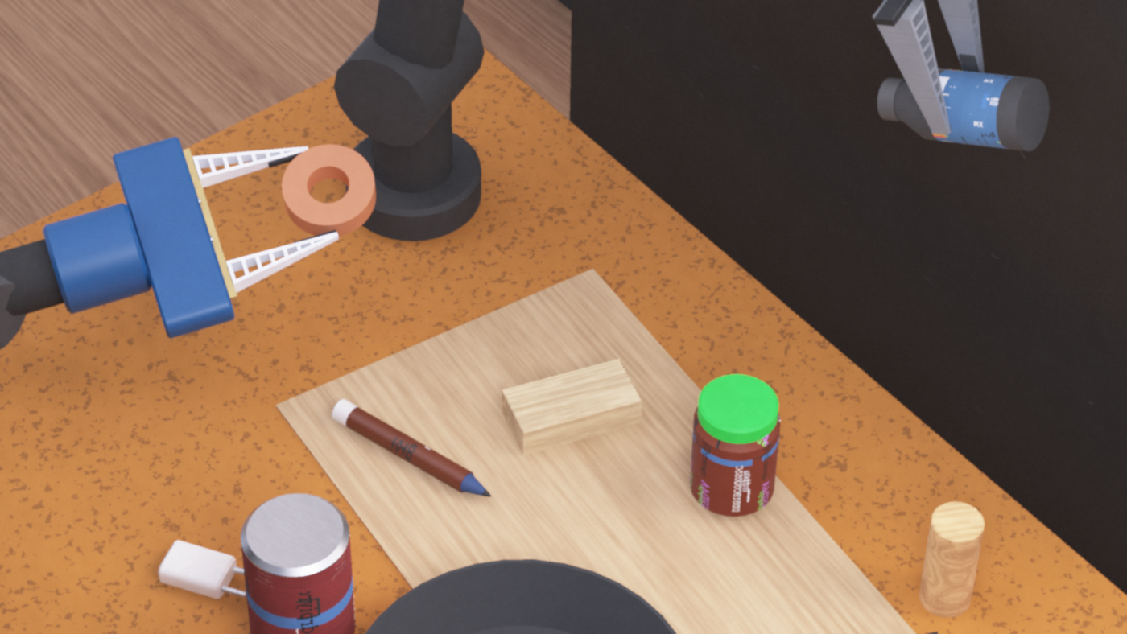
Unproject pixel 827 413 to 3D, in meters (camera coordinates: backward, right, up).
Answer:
(-2.217, 0.200, -0.073)

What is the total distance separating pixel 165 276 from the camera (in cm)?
215.6

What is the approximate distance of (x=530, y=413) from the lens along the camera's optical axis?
7.132 ft

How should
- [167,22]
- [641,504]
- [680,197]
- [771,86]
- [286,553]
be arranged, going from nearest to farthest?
[286,553]
[641,504]
[771,86]
[680,197]
[167,22]

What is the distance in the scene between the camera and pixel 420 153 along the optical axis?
2.301 metres

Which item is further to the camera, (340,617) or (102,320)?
(102,320)

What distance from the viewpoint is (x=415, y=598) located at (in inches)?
79.96

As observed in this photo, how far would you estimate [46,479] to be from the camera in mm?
2161

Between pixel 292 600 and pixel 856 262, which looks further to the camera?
pixel 856 262

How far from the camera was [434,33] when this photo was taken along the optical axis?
7.239 feet

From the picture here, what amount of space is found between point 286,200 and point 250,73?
139.4cm

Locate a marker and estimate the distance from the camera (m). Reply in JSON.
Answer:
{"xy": [407, 448], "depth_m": 2.162}

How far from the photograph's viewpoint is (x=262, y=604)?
1.997 m

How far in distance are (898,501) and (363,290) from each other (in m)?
0.458

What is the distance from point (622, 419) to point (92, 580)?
0.409 m

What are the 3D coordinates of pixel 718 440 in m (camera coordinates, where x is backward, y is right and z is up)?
(-2.085, 0.111, -0.088)

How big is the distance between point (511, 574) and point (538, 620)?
4.0 cm

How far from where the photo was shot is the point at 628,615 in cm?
203.4
